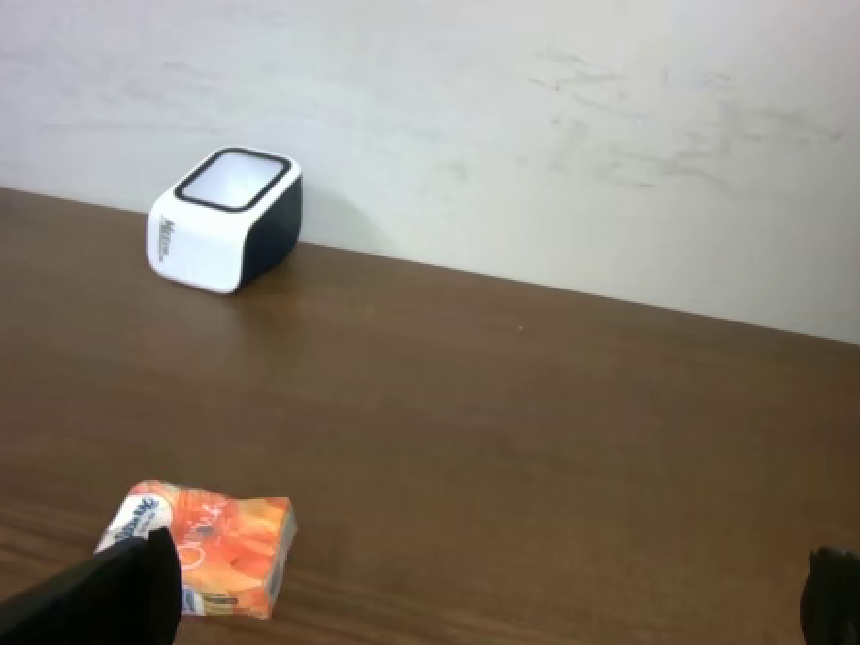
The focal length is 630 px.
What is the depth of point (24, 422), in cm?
35.7
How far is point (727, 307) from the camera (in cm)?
62.0
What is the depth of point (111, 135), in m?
0.614
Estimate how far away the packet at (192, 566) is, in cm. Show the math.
Physical size ≈ 5.4 cm
Edges: (186, 613), (203, 490)
Size in the image = √((203 − 186)² + (613 − 490)²) = 124 px
Distance = focal length × physical size / size in the image = 630 × 5.4 / 124 = 27.4 cm
